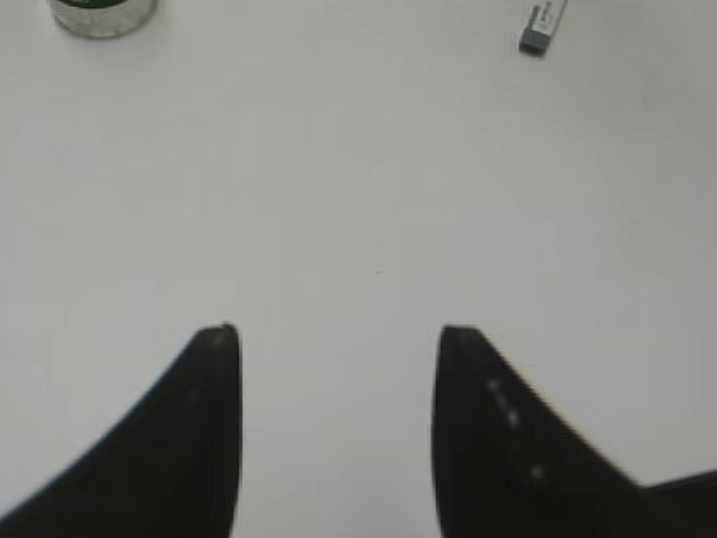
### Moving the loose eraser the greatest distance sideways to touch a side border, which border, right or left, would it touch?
left

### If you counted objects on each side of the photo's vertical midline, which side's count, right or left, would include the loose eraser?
right

